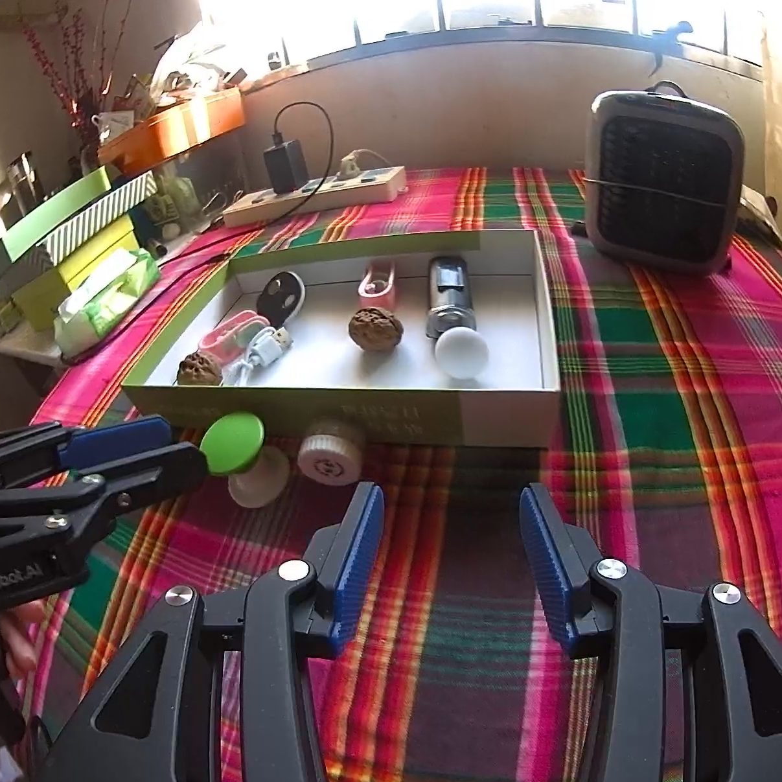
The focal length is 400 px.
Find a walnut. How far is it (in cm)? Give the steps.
Position in the image: (377, 328)
Opposite edges: (348, 329), (402, 329)
Size in pixels = 402 - 348 = 54 px
Real size ≈ 2.9 cm
Distance from the camera = focal length · real size / size in pixels = 400 · 2.9 / 54 = 21.5 cm
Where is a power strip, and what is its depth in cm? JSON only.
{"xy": [377, 184], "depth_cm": 40.6}
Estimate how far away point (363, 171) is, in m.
0.454
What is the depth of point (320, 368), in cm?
21.9
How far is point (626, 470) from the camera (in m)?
0.155
